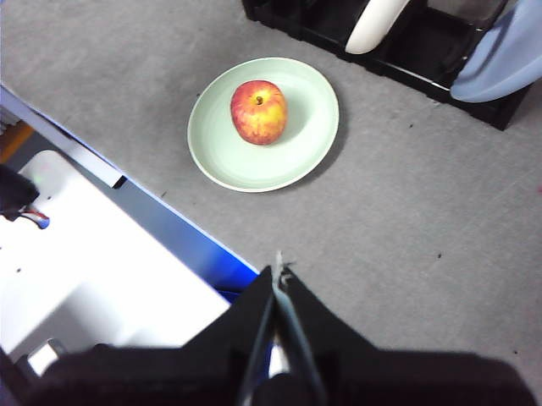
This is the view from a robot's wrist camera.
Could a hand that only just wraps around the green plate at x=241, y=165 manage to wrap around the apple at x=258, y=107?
Yes.

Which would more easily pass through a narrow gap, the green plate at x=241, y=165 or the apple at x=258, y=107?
The apple.

